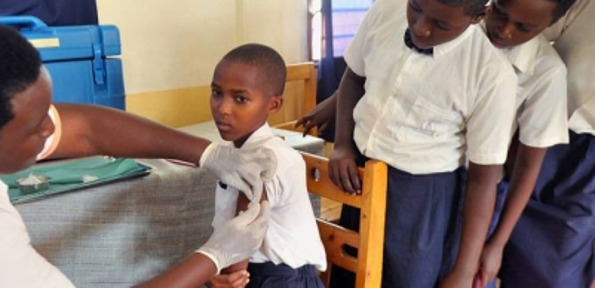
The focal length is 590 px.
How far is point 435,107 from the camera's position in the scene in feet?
3.76

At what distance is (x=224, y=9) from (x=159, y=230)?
1.27m

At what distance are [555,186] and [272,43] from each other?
1.63 m

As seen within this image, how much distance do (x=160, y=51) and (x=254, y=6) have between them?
519mm

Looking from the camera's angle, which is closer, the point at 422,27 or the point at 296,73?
the point at 422,27

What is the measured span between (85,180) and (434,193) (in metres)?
0.79

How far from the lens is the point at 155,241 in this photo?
1.50 meters

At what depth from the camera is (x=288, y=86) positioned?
110 inches

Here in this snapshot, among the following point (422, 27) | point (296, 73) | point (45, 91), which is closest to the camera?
point (45, 91)

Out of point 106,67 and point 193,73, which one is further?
point 193,73

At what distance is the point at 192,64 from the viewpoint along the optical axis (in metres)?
2.42

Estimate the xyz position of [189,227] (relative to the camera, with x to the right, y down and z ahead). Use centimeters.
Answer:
(-28, 22, 154)

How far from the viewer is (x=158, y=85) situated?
2.32 metres

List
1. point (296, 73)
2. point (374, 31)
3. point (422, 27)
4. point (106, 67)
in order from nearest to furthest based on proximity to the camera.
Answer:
point (422, 27) → point (374, 31) → point (106, 67) → point (296, 73)

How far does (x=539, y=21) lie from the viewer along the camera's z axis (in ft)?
3.62

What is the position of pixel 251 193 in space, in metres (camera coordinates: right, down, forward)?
(-0.08, 0.09, 1.07)

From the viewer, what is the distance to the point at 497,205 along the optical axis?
1358 millimetres

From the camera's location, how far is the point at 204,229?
1568 millimetres

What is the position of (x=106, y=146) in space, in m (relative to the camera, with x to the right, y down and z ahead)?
(-0.36, 0.00, 1.13)

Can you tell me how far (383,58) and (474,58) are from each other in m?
0.19

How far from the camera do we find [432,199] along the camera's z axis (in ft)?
3.94

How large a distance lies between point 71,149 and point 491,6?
86 cm

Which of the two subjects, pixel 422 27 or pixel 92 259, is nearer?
pixel 422 27
